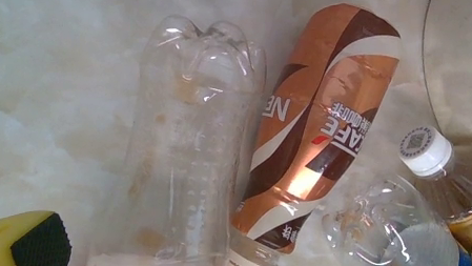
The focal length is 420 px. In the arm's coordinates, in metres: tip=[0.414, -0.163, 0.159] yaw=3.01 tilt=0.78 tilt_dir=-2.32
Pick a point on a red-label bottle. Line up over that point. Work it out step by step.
Red-label bottle: pixel (179, 165)
Where the gripper would land: (159, 195)
Gap right in the picture ≈ 0.009 m
Gap up in the picture ≈ 0.012 m
Picture right, in the arm's axes = (cos(yaw), sin(yaw)) = (cos(3.01), sin(3.01)) = (-0.991, 0.131)
Picture up, in the arm's axes = (-sin(yaw), cos(yaw)) = (-0.131, -0.991)
Move = gap right × picture right + gap up × picture up = 0.009 × (-0.991, 0.131) + 0.012 × (-0.131, -0.991) = (-0.010, -0.011) m
New position = tip + move = (0.414, -0.163) + (-0.010, -0.011) = (0.404, -0.174) m
Distance to move = √((-0.010)² + (-0.011)²) = 0.015 m
Lined up already (within 0.02 m)? 0.015 < 0.02, so yes
